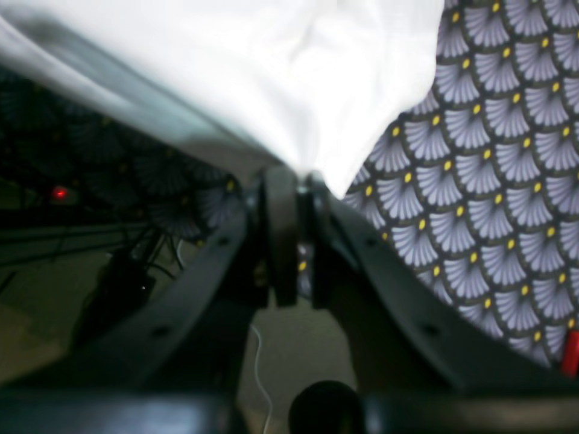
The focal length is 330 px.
**Question:** Depth to point 207,210, please.
Options: 40 centimetres | 19 centimetres
**Answer:** 19 centimetres

**Question:** Distance of point 516,93 relative to point 207,210?
Options: 51 centimetres | 80 centimetres | 20 centimetres | 32 centimetres
**Answer:** 20 centimetres

**Question:** For this image, determine the depth of point 215,292.
Options: 7 centimetres | 4 centimetres
**Answer:** 7 centimetres

**Question:** I'm checking: point 299,366 further than 200 centimetres from the camera?
Options: Yes | No
**Answer:** No

